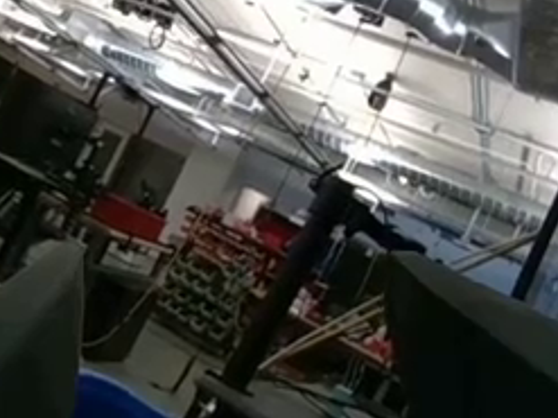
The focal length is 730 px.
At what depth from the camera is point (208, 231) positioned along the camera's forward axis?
5317mm

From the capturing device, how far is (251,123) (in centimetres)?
570.2

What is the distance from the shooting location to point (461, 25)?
3569 millimetres

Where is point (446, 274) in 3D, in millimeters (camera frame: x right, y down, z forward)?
(21, 8, 99)

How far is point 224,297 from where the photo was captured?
5.218 m

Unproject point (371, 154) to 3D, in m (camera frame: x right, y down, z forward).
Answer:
(0.687, -0.428, 5.813)

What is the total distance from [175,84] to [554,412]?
18.695 feet

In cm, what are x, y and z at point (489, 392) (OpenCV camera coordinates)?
(2.2, 1.9, 8.4)

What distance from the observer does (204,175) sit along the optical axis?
221.84 inches

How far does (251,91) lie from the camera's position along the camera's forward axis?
5.512 meters

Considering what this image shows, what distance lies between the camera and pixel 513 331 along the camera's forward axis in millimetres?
83

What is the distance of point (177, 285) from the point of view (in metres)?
5.290

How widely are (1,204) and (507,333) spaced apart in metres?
4.746

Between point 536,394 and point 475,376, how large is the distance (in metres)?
0.011

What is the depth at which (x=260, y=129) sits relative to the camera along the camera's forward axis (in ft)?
18.765

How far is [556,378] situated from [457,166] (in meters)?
5.808
